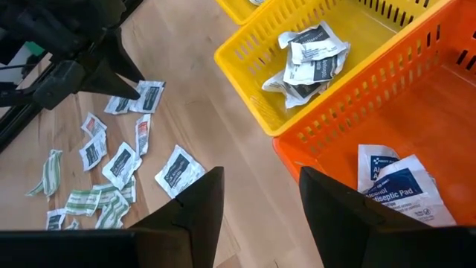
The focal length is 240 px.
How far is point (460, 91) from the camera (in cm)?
17.3
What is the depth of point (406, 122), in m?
0.18
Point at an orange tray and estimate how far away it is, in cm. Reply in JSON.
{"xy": [402, 107], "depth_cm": 18.8}
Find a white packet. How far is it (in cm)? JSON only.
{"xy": [182, 170], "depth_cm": 27.7}
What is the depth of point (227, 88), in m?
0.29
